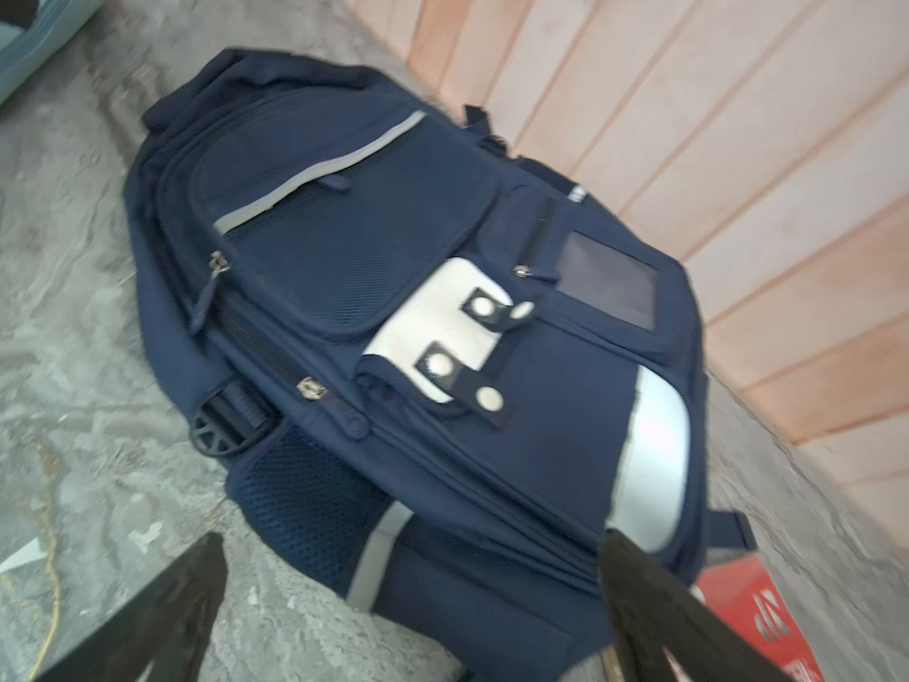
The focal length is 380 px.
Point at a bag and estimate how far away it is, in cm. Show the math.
Pixel: (422, 342)
Opposite edges: (142, 147), (695, 577)
Size in the image = √((695 - 142)² + (577 - 147)²) = 701 px
True size ≈ 39.2 cm
Distance = focal length · true size / size in the image = 380 · 39.2 / 701 = 21.2 cm
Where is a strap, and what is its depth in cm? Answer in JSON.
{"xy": [373, 562], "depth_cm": 16.1}
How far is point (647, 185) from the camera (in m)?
0.394
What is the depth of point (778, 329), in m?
0.364
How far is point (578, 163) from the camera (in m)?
0.434
